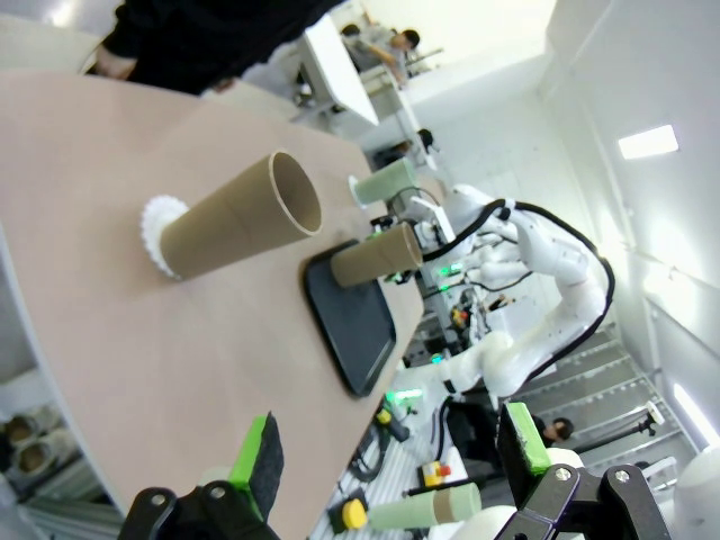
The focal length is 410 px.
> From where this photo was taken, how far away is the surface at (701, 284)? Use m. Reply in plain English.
The surface at (701, 284) has a depth from the camera of 2.58 meters.
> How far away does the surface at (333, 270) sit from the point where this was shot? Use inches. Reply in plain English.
In this image, the depth of the surface at (333, 270) is roughly 30 inches.
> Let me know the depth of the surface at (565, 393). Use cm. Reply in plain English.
Looking through the camera, the surface at (565, 393) is about 447 centimeters away.
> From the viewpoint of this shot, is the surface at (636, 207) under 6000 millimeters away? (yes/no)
yes
